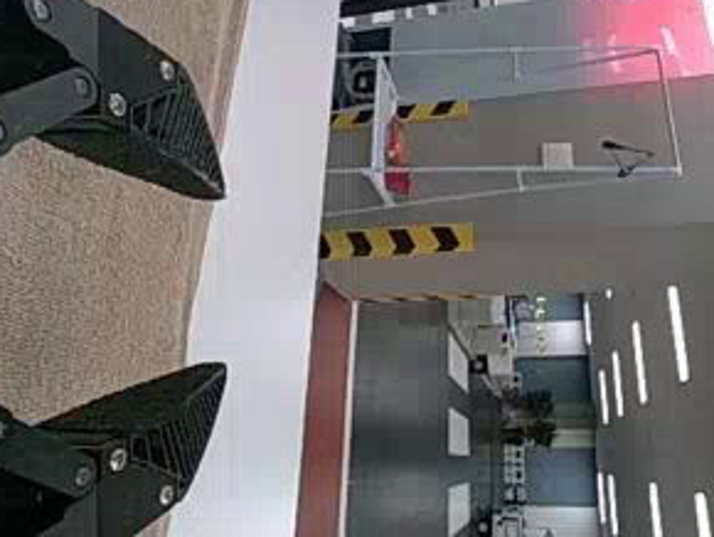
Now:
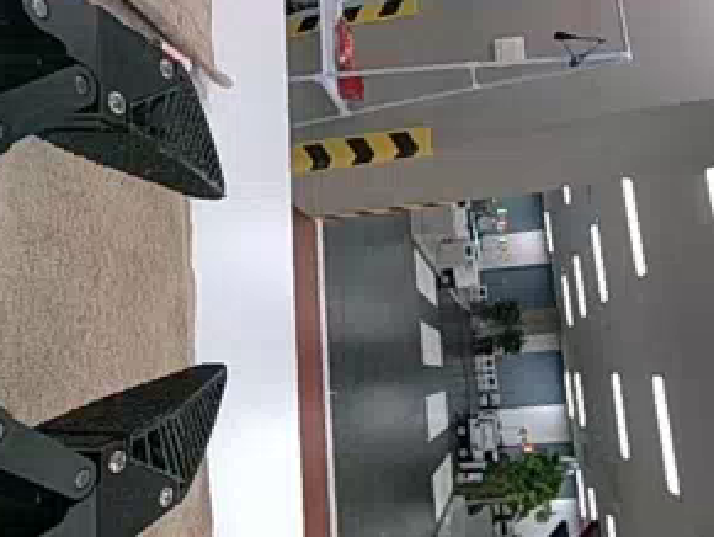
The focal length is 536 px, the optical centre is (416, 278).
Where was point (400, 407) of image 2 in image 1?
[419, 494]
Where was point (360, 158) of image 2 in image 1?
[401, 249]
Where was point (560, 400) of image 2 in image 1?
[591, 503]
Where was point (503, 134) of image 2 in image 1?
[546, 236]
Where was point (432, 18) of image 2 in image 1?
[482, 120]
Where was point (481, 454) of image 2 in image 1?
out of view
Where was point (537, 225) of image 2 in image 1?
[577, 316]
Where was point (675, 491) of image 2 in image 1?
out of view
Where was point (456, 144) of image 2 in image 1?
[498, 242]
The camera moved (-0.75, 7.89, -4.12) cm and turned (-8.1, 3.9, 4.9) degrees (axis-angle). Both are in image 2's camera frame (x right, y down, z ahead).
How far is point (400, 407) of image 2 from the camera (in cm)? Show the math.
Same point in image 1: (419, 494)
Lens distortion: small
Without the rotation = (419, 494) rotated by (8.1, -3.9, -4.9) degrees = (398, 411)
Shift in y = 411 - 407 = 4 px, too small to triangulate
Estimated depth ≈ 511.3 cm
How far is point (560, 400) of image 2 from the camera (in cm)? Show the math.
Same point in image 1: (591, 503)
Lens distortion: small
Without the rotation = (591, 503) rotated by (8.1, -3.9, -4.9) degrees = (559, 402)
Shift in y = 402 - 400 = 2 px, too small to triangulate
Estimated depth ≈ 1113.4 cm
